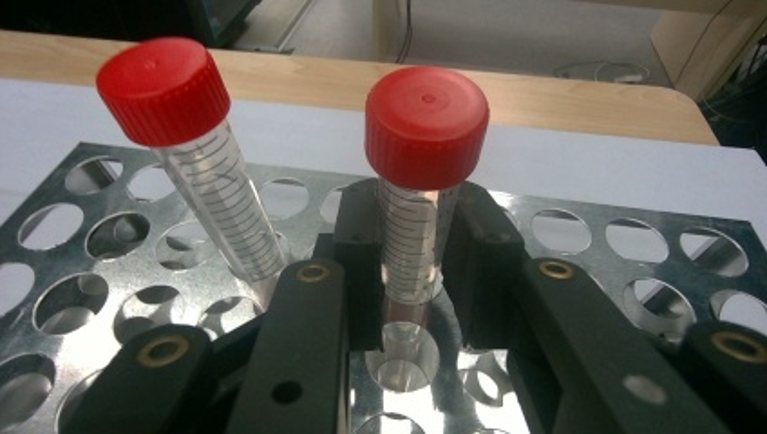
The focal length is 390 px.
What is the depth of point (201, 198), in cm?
9.1
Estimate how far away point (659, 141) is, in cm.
26.8
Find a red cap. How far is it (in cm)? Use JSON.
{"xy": [163, 94], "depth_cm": 6.8}
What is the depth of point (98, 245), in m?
0.124
